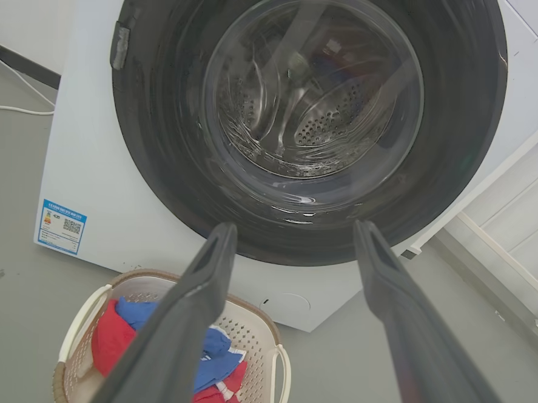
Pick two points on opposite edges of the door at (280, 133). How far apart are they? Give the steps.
Real size ≈ 48.6 cm
Edge pixels: (122, 133), (494, 133)
Size in the image = 494 - 122 = 372 px
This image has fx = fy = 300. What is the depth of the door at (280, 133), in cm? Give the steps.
Distance from the camera = focal length · real size / size in the image = 300 · 48.6 / 372 = 39.2 cm
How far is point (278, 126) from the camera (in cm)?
46.5
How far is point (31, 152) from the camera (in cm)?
69.0
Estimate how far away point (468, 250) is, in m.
1.869
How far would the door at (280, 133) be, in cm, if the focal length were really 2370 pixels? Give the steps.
Distance from the camera = focal length · real size / size in the image = 2370 · 48.6 / 372 = 309.6 cm
